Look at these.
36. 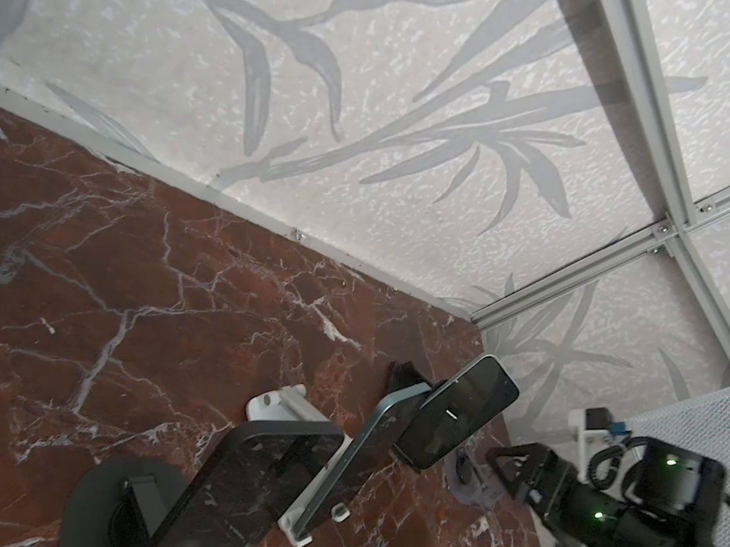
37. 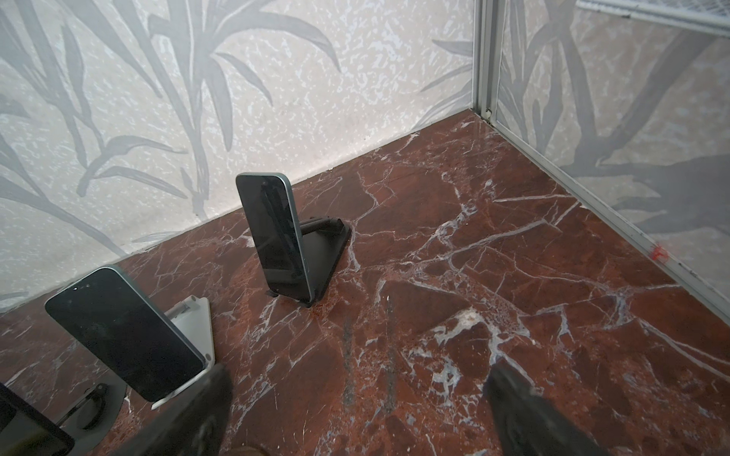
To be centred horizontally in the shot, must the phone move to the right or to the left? right
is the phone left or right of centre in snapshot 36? right
